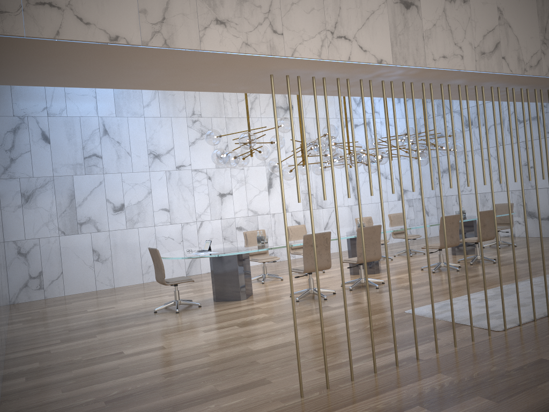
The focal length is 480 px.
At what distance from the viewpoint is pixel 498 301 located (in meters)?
5.88

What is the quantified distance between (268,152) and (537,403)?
6.31 metres

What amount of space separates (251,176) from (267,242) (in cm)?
414

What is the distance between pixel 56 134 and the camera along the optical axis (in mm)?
9958

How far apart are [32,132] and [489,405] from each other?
31.5 feet

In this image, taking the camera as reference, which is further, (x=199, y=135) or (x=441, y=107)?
(x=441, y=107)

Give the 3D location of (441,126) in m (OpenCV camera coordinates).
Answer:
(5.17, -2.46, 14.71)

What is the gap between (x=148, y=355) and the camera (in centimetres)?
505

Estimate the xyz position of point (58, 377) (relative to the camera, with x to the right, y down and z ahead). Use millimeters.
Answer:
(-2097, 1665, 4620)

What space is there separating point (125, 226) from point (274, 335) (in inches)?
245

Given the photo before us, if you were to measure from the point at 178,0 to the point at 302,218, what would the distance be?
32.7 ft

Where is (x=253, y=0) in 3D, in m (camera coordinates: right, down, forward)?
(-0.14, -1.40, 3.24)

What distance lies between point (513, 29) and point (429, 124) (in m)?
10.9

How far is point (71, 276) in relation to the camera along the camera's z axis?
32.7 feet

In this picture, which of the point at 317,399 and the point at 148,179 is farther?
the point at 148,179

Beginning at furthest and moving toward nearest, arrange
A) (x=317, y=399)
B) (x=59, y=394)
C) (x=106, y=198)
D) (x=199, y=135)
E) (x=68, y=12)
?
(x=199, y=135) > (x=106, y=198) > (x=59, y=394) > (x=317, y=399) > (x=68, y=12)

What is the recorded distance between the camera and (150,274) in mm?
10752

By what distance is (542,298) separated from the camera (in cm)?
587

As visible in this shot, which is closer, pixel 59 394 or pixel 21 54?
pixel 21 54

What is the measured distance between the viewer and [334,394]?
11.8 ft

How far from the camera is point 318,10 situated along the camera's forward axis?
3491 millimetres

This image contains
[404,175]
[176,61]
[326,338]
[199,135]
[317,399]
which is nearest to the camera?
[176,61]

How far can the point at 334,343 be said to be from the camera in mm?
4881
